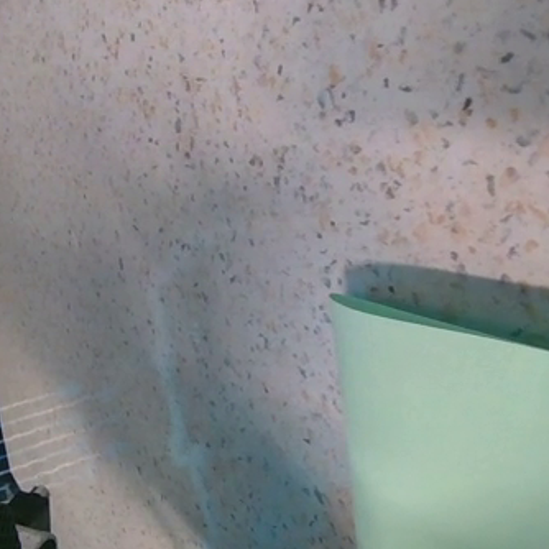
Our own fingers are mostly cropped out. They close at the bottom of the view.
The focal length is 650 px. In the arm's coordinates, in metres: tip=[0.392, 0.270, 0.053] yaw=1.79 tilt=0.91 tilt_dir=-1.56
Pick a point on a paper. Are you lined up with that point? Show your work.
Paper: pixel (521, 474)
Going straight down, the gripper lands at: (473, 458)
Offset right in the picture ~ 0.008 m
Offset up in the picture ~ 0.001 m
Picture right, in the arm's axes = (cos(yaw), sin(yaw)) = (cos(1.79), sin(1.79)) = (-0.217, 0.976)
Picture up, in the arm's axes = (-sin(yaw), cos(yaw)) = (-0.976, -0.217)
Move = offset right * picture right + offset up * picture up = 0.008 * (-0.217, 0.976) + 0.001 * (-0.976, -0.217) = (-0.003, 0.008) m
Target = tip + move = (0.392, 0.270) + (-0.003, 0.008) = (0.389, 0.278) m
Length of the move = sqrt((-0.003)**2 + 0.008**2) = 0.009 m
Lined up (within 0.02 m)? 0.009 < 0.02, so yes
